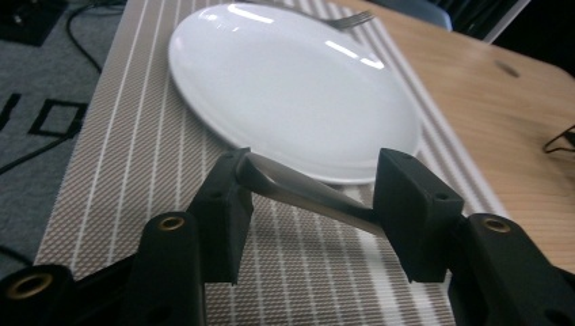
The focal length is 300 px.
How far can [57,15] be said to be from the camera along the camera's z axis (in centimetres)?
107.5

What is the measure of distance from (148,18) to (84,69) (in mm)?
932

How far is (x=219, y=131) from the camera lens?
0.163 m

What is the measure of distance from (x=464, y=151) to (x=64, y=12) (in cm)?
140.4

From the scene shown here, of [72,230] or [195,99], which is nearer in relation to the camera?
[72,230]

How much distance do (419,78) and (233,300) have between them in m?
0.325

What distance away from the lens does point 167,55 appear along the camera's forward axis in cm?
21.8

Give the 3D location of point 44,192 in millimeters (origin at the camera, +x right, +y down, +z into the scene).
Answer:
(-578, 68, 692)

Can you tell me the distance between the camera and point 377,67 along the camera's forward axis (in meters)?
0.283

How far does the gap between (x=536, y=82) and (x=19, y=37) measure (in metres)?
1.400

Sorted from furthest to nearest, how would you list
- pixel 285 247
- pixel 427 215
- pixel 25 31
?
pixel 25 31, pixel 285 247, pixel 427 215

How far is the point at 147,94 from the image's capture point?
18.7 centimetres

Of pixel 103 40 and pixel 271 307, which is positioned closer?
pixel 271 307

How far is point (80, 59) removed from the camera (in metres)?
0.984

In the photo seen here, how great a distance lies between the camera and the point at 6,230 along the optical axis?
623 millimetres

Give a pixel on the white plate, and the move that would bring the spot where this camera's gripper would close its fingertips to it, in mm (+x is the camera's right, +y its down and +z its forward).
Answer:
(292,88), offset (-6, -67, 123)

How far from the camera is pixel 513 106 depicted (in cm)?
39.3

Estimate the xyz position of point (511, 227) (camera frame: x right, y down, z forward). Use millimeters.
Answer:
(51, 15, 67)
